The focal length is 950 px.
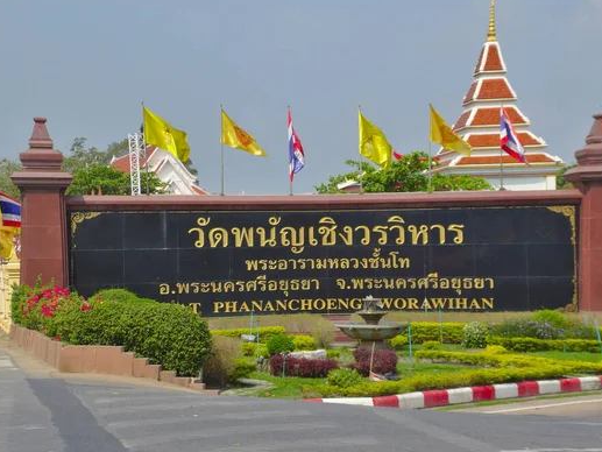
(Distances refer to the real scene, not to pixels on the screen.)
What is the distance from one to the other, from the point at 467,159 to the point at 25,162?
35204 mm

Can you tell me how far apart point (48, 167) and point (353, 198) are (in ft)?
23.3

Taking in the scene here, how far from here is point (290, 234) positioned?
893 inches

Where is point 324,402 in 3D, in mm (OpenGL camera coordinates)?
(326, -2469, -13261)

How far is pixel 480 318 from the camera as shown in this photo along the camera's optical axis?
71.9 feet

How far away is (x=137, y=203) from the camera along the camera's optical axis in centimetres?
2215

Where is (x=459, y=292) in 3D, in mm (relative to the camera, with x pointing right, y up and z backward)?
(3794, -1604, -22653)

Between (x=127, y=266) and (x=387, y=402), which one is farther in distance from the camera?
(x=127, y=266)

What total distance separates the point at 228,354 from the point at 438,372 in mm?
3720

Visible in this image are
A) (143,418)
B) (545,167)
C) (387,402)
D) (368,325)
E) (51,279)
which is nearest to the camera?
(143,418)

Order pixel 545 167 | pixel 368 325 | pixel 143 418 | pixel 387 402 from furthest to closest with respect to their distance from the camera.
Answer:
pixel 545 167 > pixel 368 325 > pixel 387 402 > pixel 143 418

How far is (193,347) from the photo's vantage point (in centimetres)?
1468

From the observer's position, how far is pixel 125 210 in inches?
870

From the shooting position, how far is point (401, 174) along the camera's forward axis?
1721 inches

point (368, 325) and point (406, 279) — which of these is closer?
point (368, 325)

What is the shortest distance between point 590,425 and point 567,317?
10.2m

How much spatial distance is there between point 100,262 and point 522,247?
391 inches

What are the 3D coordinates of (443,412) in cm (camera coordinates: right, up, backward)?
(186, -244, -1235)

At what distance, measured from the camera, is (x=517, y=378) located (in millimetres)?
15481

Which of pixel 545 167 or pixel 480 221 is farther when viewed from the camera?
pixel 545 167

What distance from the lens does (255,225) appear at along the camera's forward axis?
2263 centimetres

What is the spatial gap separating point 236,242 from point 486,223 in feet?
19.6

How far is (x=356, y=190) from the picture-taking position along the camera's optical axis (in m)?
53.5
